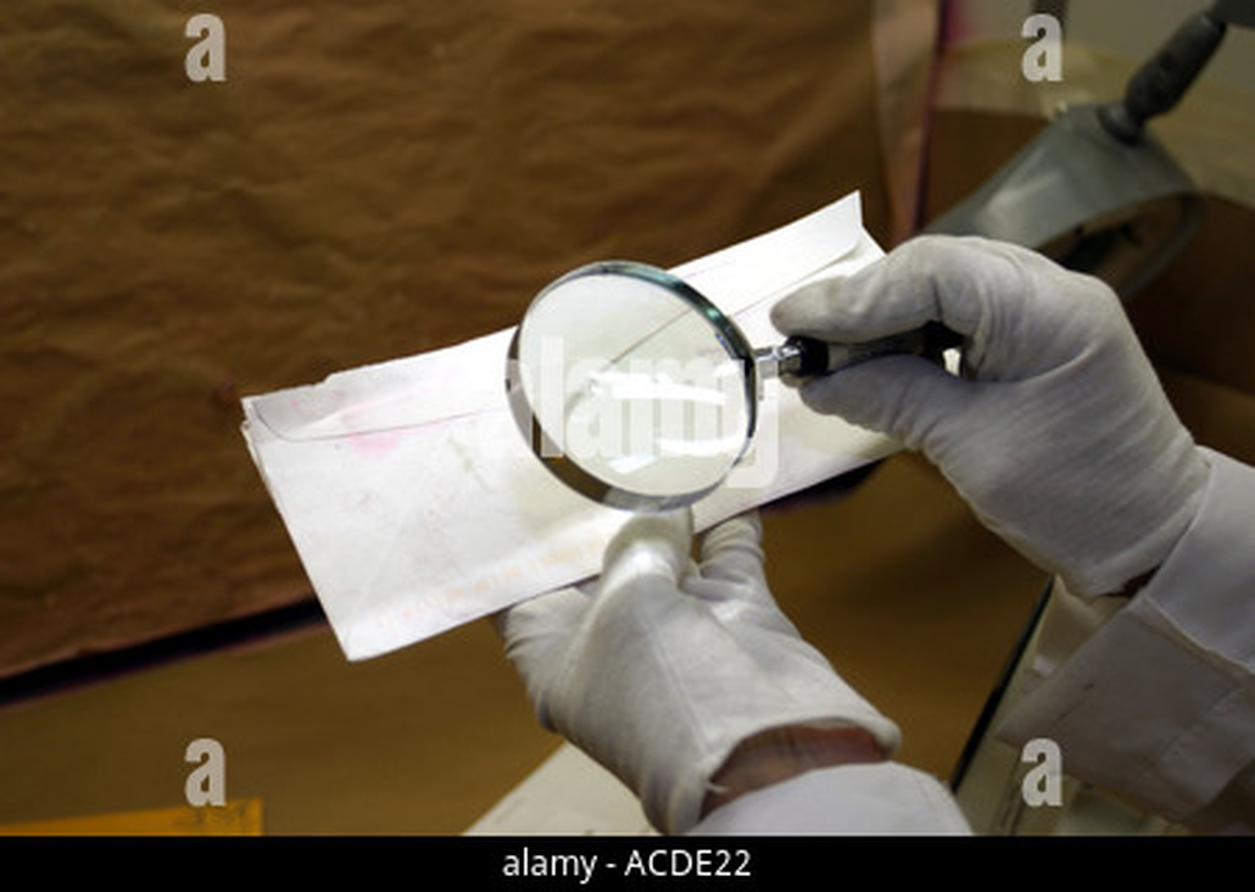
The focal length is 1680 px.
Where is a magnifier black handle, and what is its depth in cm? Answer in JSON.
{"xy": [868, 349], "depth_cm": 59.3}
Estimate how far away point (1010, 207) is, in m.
0.764
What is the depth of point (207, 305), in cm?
73.0
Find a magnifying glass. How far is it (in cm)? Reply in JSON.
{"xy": [653, 380], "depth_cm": 58.1}
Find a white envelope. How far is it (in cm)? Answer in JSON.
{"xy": [472, 480], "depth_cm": 61.6}
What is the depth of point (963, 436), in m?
0.597
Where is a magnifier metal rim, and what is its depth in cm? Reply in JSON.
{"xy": [570, 464], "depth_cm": 55.9}
